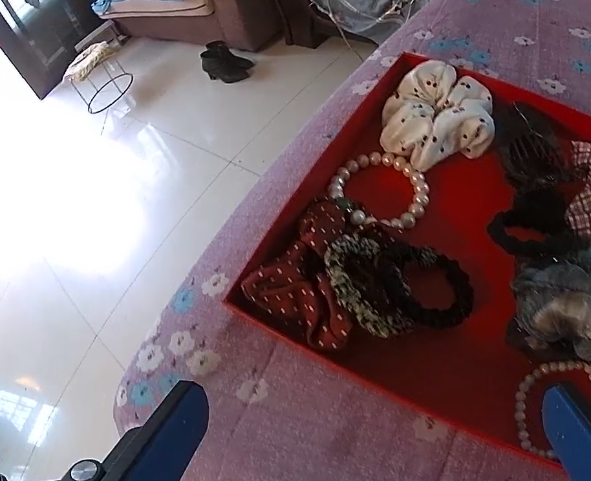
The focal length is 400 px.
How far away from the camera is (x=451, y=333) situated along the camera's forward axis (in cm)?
20.7

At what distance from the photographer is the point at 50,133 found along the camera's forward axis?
219.9 cm

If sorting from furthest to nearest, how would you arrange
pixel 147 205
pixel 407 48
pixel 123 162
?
pixel 123 162 → pixel 147 205 → pixel 407 48

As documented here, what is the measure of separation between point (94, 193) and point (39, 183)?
62.5 centimetres

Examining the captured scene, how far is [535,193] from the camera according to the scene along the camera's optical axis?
222mm

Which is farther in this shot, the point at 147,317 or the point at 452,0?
the point at 147,317

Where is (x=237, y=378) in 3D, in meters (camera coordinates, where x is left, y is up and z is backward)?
(0.038, -0.083, -0.233)

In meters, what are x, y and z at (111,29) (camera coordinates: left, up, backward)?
(1.417, 1.523, -2.398)

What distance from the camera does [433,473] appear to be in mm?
175

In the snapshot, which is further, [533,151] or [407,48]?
[407,48]

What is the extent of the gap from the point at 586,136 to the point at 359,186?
0.176 metres

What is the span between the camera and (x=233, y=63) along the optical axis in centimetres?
171.1

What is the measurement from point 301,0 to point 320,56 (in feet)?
0.919

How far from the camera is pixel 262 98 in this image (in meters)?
1.617

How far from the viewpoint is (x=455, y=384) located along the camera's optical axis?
193 millimetres

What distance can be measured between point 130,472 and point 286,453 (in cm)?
15.1

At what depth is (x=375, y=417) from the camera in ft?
0.658

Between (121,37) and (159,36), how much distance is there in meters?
0.581

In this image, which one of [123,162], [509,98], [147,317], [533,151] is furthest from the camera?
[123,162]

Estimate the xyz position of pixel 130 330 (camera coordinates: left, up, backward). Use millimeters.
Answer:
(569, -286, -1241)

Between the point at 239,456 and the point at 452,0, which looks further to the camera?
the point at 452,0

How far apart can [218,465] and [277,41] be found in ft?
6.437

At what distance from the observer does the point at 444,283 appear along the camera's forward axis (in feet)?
0.725
